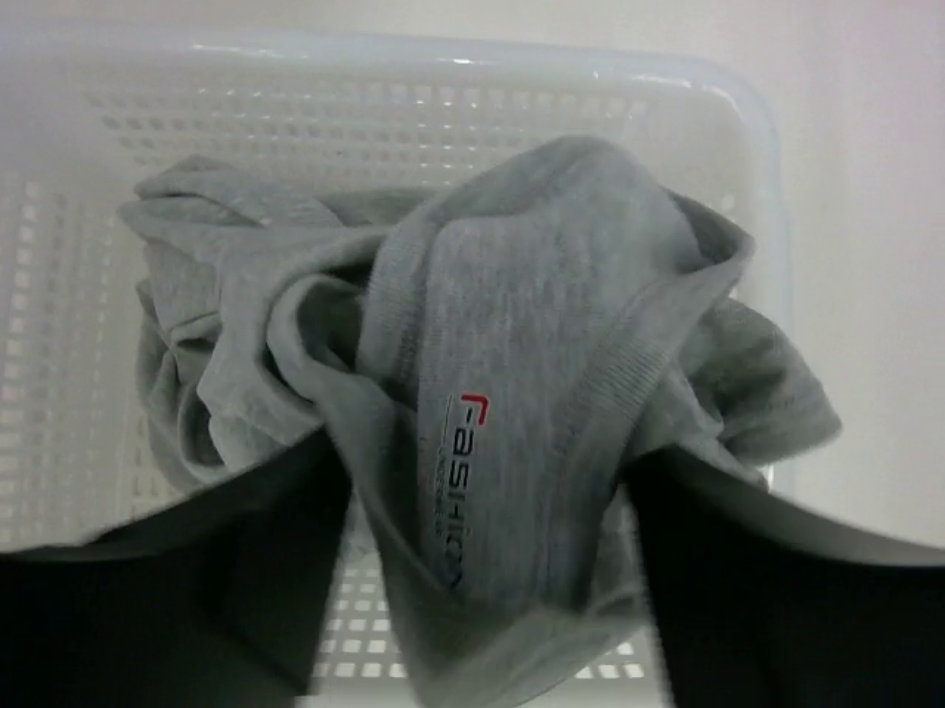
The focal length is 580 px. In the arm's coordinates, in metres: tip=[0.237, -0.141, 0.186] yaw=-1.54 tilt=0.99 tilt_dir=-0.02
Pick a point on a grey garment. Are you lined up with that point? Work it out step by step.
Grey garment: pixel (552, 320)
Where the gripper would land if lowered vertically: (483, 428)
Error right in the image ≈ 0.012 m
Error up in the image ≈ 0.022 m
Image right, in the arm's axes = (cos(yaw), sin(yaw)) = (cos(-1.54), sin(-1.54)) = (0.031, -1.000)
Image up, in the arm's axes = (-sin(yaw), cos(yaw)) = (1.000, 0.031)
Move = error right × image right + error up × image up = 0.012 × (0.031, -1.000) + 0.022 × (1.000, 0.031) = (0.022, -0.011) m
Goal = tip + move = (0.237, -0.141) + (0.022, -0.011) = (0.259, -0.152) m
Distance to move = √(0.022² + (-0.011)²) = 0.025 m
Lined up (within 0.02 m)? 0.025 ≥ 0.02, so no
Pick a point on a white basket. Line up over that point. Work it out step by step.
White basket: pixel (104, 103)
Where the gripper would land if lowered vertically: (483, 428)
Error right in the image ≈ -0.161 m
Error up in the image ≈ 0.141 m
Image right, in the arm's axes = (cos(yaw), sin(yaw)) = (cos(-1.54), sin(-1.54)) = (0.031, -1.000)
Image up, in the arm's axes = (-sin(yaw), cos(yaw)) = (1.000, 0.031)
Move = error right × image right + error up × image up = -0.161 × (0.031, -1.000) + 0.141 × (1.000, 0.031) = (0.136, 0.165) m
Goal = tip + move = (0.237, -0.141) + (0.136, 0.165) = (0.373, 0.024) m
Distance to move = √(0.136² + 0.165²) = 0.214 m
Lined up before the move (within 0.02 m)? 0.214 ≥ 0.02, so no
